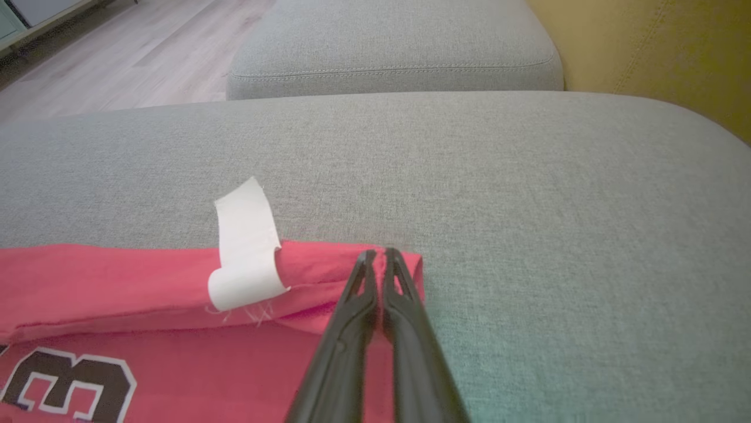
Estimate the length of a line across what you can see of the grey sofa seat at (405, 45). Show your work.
Physical span ≈ 50.1 cm
Edges: (238, 50), (550, 41)
Span in pixels = √((550 − 238)² + (50 − 41)²) = 312 px
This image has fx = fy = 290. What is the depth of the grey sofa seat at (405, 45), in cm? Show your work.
Distance = focal length × physical span / span in pixels = 290 × 50.1 / 312 = 46.6 cm
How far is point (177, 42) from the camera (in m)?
1.493
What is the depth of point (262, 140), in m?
0.253
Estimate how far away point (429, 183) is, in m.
0.208
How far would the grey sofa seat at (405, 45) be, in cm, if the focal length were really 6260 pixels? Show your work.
Distance = focal length × physical span / span in pixels = 6260 × 50.1 / 312 = 1005.2 cm
